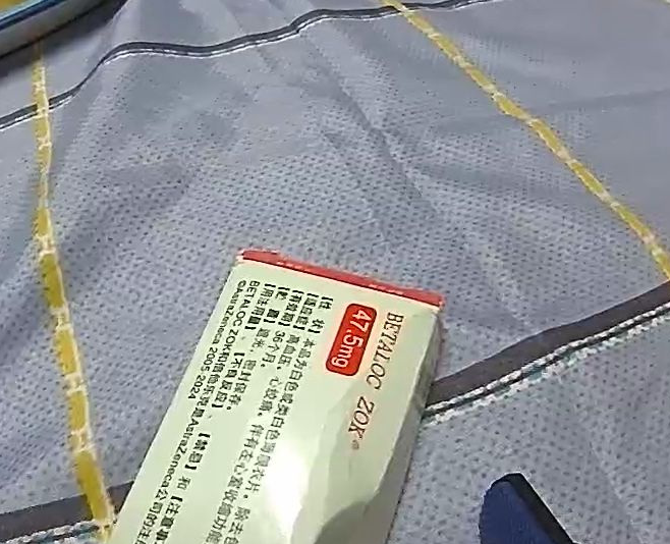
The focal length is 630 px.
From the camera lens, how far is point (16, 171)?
0.183 meters

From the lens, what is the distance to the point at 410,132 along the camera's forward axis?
19.3 cm

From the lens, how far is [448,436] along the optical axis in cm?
12.7

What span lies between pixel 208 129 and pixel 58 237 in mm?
59

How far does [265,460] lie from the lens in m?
0.101

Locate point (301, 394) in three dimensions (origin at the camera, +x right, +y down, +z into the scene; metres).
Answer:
(-0.006, 0.021, 0.109)

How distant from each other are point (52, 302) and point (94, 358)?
22 mm

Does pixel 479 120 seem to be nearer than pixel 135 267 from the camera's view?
No

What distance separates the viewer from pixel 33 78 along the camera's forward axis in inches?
8.71

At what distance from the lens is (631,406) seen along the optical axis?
13.1cm

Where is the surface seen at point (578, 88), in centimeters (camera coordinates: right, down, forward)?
(9.2, -6.8, 21.4)

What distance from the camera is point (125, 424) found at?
12.6 cm

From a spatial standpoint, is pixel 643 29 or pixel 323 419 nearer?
pixel 323 419

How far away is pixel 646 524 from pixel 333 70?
0.173 metres

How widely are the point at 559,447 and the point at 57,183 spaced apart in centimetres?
15.4

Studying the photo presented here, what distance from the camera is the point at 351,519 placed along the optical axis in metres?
0.098

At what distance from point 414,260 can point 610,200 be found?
0.221 ft

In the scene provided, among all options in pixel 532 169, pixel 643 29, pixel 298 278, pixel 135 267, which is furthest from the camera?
pixel 643 29

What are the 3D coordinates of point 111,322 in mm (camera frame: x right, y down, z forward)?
(-53, 12, 143)

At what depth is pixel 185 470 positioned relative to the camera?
0.334 ft

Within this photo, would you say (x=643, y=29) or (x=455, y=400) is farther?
(x=643, y=29)

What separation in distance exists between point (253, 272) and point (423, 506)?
59 mm

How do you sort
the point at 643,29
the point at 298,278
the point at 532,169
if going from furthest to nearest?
1. the point at 643,29
2. the point at 532,169
3. the point at 298,278
